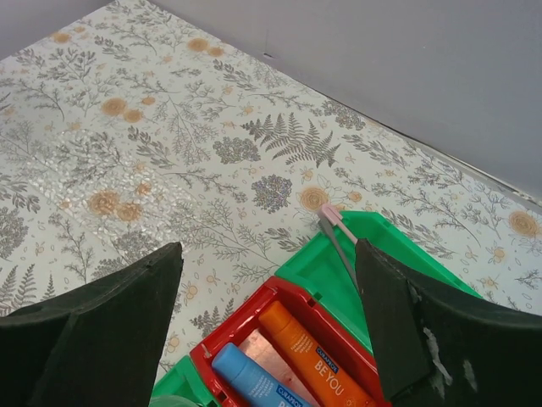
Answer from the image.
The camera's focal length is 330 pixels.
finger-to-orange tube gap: 22 cm
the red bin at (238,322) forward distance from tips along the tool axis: 5 cm
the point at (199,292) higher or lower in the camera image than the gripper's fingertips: lower
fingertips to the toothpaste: 21 cm
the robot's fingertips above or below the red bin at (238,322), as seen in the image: above
